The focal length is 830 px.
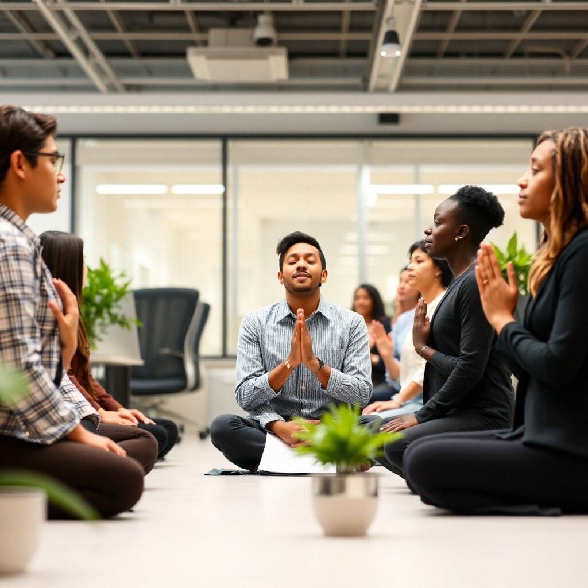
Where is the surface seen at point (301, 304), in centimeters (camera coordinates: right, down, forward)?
(3, 5, 383)

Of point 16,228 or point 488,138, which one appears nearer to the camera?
point 16,228

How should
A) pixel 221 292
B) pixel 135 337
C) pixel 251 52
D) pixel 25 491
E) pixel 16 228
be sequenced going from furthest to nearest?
pixel 221 292
pixel 251 52
pixel 135 337
pixel 16 228
pixel 25 491

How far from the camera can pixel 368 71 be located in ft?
23.8

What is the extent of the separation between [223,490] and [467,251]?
1272 millimetres

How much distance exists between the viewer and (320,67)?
7715mm

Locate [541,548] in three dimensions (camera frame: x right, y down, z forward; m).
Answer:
(0.55, 0.56, 1.84)

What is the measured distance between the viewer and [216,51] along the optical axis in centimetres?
632

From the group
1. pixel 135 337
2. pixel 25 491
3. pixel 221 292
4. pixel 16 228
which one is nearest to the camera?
pixel 25 491

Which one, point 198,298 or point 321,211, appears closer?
point 198,298

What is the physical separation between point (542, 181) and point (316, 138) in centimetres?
618

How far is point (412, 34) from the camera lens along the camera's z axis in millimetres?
6523

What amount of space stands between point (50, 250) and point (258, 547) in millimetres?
1607

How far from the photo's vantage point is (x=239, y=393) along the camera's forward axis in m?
3.66

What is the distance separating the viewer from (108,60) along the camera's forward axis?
7535mm

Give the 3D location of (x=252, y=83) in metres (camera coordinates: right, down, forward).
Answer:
(-0.40, -2.00, 7.91)

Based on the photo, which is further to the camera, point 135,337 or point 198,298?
point 198,298

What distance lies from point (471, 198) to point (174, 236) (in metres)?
5.61

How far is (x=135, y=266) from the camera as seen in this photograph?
8.38 metres

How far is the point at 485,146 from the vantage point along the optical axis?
837 cm

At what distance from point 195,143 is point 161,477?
5.29 metres

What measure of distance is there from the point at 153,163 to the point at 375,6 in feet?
10.3

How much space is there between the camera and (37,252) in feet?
6.66
